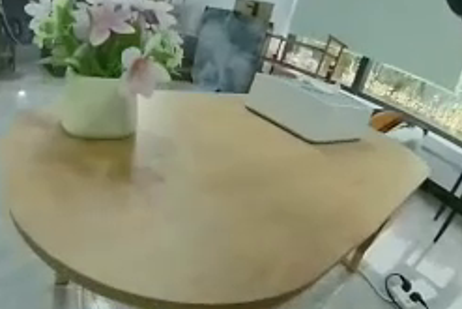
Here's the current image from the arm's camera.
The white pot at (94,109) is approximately 9.4 cm in width.
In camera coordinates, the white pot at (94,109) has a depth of 32.0 cm.
